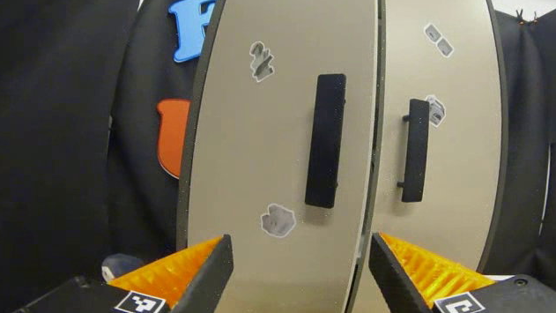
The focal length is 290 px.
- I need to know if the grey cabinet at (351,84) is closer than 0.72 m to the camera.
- yes
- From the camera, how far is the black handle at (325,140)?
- 0.294 m
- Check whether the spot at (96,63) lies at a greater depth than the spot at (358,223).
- yes
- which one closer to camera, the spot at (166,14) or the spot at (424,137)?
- the spot at (424,137)
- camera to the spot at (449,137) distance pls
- 0.321 m
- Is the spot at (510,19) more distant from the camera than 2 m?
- no
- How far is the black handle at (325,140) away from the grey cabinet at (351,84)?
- 0.077 m
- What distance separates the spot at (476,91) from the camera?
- 0.330 m
